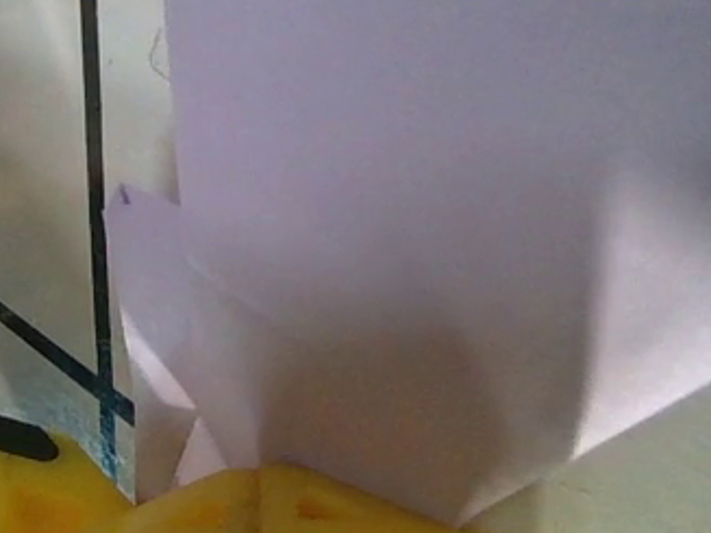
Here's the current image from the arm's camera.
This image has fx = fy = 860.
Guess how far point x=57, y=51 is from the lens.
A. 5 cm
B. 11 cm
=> B.
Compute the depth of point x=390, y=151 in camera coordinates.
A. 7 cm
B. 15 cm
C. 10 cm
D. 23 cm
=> A.
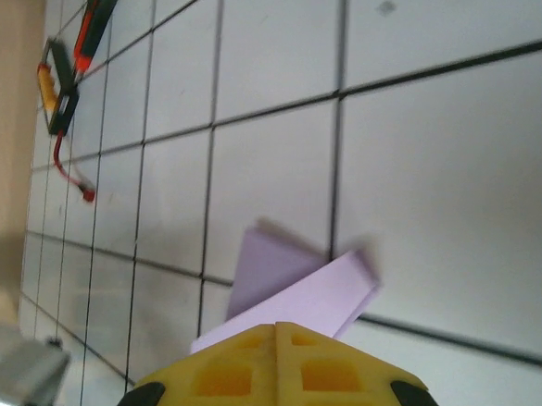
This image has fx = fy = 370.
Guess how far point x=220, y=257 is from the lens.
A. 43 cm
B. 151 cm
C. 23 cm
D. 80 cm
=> C.
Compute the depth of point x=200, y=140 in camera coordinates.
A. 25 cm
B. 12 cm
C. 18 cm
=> A.
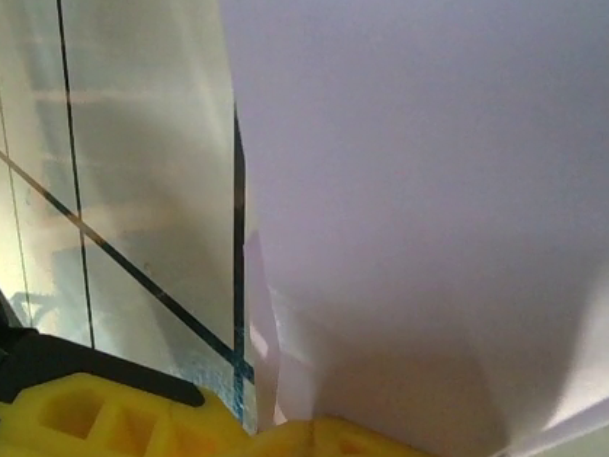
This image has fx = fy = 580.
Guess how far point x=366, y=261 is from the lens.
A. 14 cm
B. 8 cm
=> B.
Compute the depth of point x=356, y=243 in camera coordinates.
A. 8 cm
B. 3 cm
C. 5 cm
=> A.
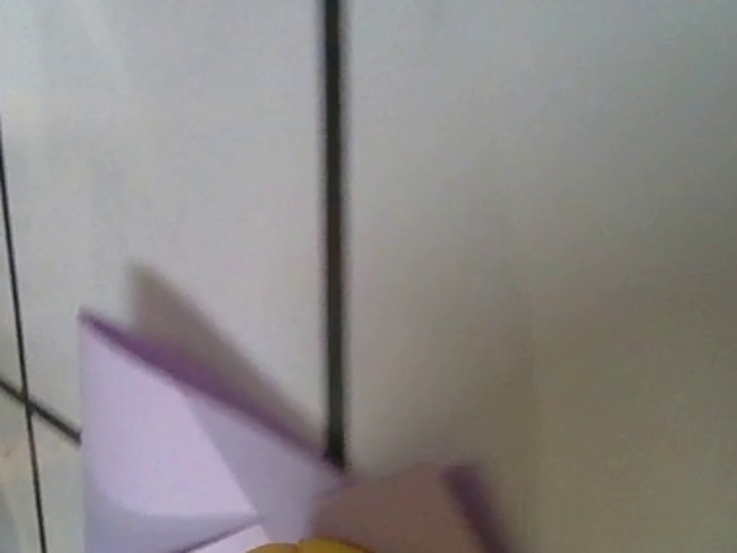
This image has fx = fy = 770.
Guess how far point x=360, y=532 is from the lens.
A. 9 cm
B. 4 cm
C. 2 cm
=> A.
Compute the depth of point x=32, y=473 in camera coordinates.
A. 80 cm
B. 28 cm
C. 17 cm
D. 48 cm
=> C.
